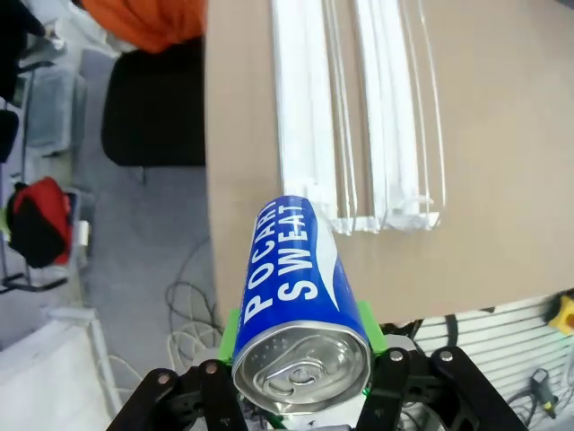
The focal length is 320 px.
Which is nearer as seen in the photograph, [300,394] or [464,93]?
[300,394]

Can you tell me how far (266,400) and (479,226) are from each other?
44.7 cm

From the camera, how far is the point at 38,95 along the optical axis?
1.05 metres

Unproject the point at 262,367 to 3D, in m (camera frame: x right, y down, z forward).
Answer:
(-0.011, 0.048, 0.108)

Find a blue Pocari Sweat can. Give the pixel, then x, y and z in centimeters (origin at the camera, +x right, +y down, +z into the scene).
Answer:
(301, 310), at (0.3, 2.7, 10.8)

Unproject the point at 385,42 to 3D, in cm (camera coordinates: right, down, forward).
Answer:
(13.0, -26.8, 39.5)

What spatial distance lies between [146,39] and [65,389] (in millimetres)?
1465

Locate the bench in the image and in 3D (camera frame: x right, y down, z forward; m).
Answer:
(502,180), at (0.328, -0.081, 0.433)

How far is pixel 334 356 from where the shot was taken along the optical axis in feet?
0.35

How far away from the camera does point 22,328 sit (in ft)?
4.46

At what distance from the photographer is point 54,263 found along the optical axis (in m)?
1.14

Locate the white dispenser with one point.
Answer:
(359, 117)

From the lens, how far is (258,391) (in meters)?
0.11

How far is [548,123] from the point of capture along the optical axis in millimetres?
422

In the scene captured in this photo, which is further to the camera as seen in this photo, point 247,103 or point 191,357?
point 191,357

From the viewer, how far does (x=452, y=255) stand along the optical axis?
44.5 cm

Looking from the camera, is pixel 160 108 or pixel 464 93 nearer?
pixel 464 93

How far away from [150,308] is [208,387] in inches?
57.15

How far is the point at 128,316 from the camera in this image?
4.480 ft

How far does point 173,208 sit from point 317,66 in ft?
3.54
